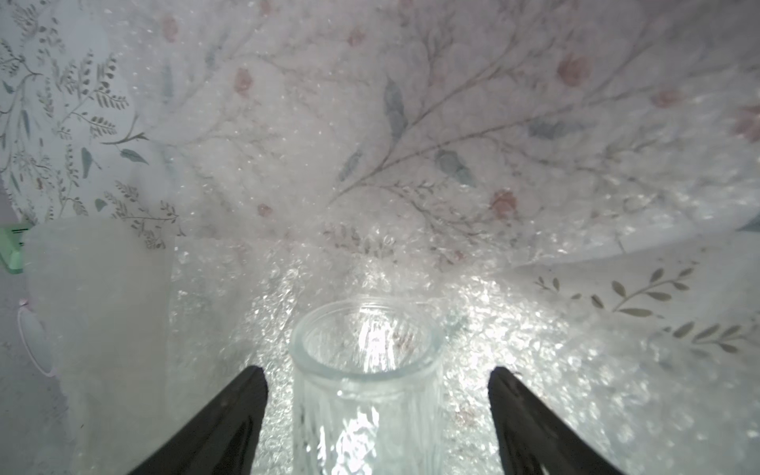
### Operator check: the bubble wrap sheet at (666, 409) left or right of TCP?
Right.

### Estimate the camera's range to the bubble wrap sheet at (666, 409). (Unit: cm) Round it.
11 centimeters.

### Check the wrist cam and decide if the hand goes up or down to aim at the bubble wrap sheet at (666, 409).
Down.

